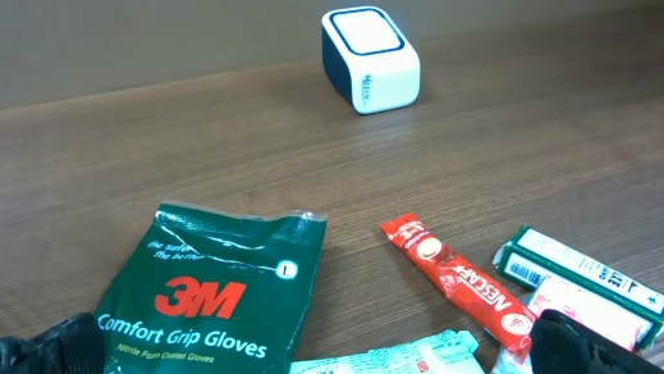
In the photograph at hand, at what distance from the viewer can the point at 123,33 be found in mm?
511

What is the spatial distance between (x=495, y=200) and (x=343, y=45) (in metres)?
0.241

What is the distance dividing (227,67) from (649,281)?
1.734 ft

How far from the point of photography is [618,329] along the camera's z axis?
0.776 feet

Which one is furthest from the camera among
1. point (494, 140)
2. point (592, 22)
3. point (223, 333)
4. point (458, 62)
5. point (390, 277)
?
point (592, 22)

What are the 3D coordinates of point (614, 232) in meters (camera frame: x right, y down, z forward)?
(0.227, 0.036, 0.337)

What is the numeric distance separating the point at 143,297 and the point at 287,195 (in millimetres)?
152

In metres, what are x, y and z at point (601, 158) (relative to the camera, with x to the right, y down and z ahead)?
(0.270, -0.029, 0.420)

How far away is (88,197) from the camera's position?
37.1 cm

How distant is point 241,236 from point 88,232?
140mm

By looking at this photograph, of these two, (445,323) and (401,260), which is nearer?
(445,323)

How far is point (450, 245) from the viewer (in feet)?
1.070

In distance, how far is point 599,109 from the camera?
500 mm

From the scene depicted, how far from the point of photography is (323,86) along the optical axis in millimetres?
549

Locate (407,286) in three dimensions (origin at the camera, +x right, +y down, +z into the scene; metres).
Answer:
(0.053, 0.070, 0.294)

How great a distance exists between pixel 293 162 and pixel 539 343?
0.341 metres

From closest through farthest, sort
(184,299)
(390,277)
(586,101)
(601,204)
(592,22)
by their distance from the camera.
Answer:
(184,299), (390,277), (601,204), (586,101), (592,22)

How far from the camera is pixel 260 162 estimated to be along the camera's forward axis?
41.5 cm

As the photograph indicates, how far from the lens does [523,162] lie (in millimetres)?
414

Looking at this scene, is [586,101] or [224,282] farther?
[586,101]

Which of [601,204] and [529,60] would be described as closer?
[601,204]

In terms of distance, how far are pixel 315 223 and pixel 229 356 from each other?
0.109 metres

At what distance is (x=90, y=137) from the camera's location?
453 mm
